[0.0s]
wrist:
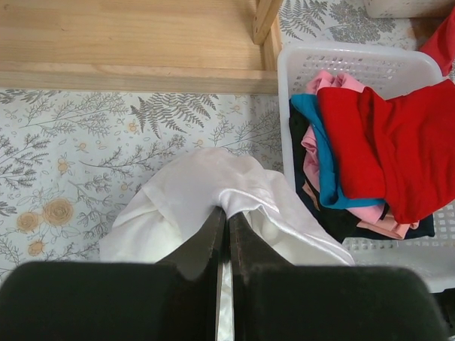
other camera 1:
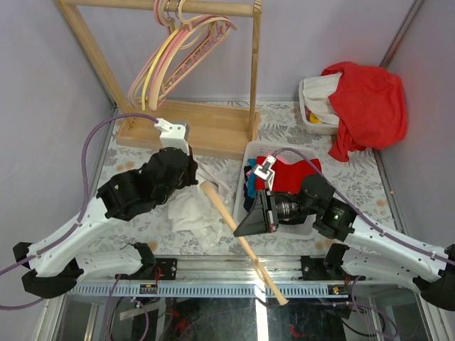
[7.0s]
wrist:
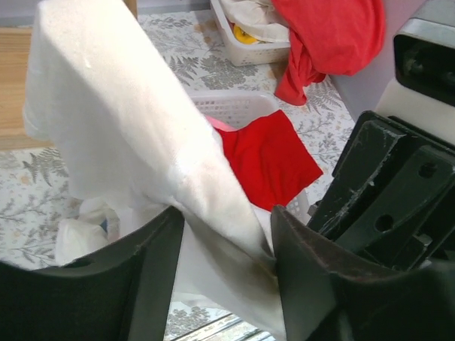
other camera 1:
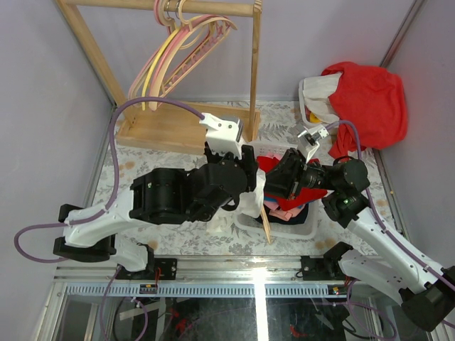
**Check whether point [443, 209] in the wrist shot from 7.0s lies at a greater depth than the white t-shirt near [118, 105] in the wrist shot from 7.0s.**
yes

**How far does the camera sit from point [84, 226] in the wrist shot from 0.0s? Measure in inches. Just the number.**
16.4

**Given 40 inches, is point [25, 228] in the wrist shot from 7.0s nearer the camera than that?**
yes

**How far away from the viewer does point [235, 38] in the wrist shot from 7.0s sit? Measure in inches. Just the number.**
26.5

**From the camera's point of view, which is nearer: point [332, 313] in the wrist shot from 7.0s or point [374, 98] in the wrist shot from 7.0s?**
point [332, 313] in the wrist shot from 7.0s

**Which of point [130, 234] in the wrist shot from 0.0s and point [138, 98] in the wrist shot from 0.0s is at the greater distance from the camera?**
point [138, 98] in the wrist shot from 0.0s

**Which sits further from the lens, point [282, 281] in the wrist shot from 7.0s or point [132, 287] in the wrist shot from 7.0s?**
point [282, 281] in the wrist shot from 7.0s

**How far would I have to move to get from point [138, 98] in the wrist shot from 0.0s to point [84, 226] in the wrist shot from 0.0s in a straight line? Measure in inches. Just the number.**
8.4

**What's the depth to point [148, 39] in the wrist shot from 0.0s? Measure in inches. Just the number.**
19.4

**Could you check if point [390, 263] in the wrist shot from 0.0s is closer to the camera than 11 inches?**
no

